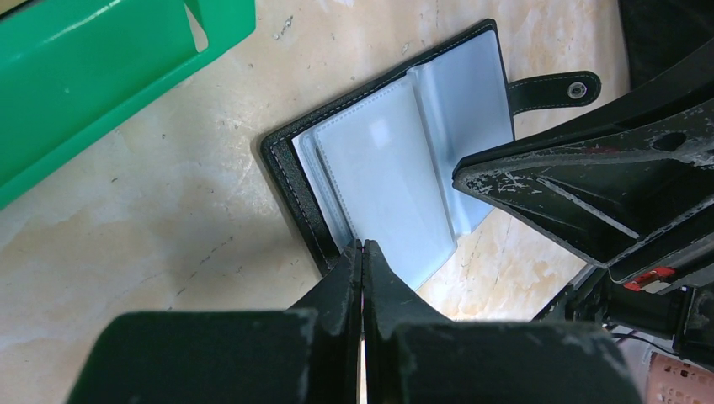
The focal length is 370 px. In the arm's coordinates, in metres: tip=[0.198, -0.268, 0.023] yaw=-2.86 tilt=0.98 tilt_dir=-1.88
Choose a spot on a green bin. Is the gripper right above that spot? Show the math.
Green bin: at (85, 67)
Going straight down, the gripper lands at: (343, 243)
Gap right in the image ≈ -0.089 m
Gap up in the image ≈ 0.052 m
Image right, in the arm's axes = (cos(yaw), sin(yaw)) = (cos(-2.86), sin(-2.86)) = (-0.961, -0.278)
Image up, in the arm's axes = (-sin(yaw), cos(yaw)) = (0.278, -0.961)
Move = gap right · image right + gap up · image up = -0.089 · (-0.961, -0.278) + 0.052 · (0.278, -0.961) = (0.100, -0.025) m
Goal = tip + move = (0.198, -0.268) + (0.100, -0.025) = (0.298, -0.293) m
Length of the move = √(0.100² + (-0.025)²) = 0.103 m
Lined up (within 0.02 m)? 0.103 ≥ 0.02, so no
